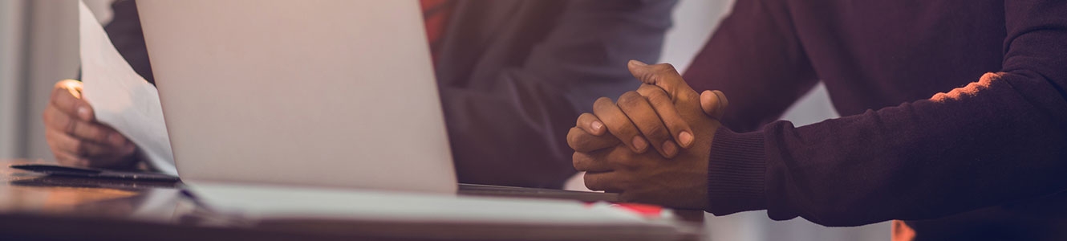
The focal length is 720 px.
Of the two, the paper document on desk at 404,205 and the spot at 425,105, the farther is the spot at 425,105.
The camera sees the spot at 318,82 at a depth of 71.1 cm.
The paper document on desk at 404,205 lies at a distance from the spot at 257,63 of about 31.9 cm.
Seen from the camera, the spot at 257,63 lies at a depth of 73.3 cm.
